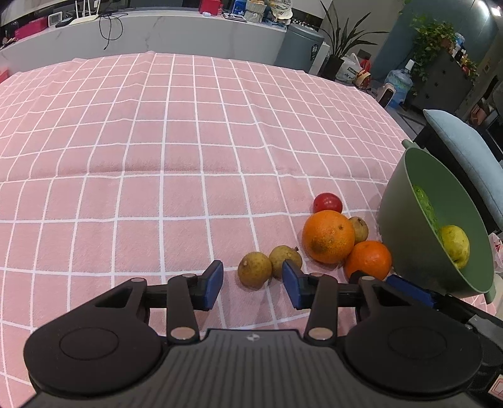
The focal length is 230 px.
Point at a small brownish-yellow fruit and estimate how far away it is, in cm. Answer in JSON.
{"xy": [255, 268], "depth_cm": 16.7}
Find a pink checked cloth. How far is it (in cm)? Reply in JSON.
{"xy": [152, 166], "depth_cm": 21.6}
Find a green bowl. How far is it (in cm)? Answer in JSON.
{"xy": [421, 260], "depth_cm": 17.2}
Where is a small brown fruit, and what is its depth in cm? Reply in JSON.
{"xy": [360, 227], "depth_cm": 21.3}
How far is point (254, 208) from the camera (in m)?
0.221
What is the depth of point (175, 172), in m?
0.219
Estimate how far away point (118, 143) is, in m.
0.221
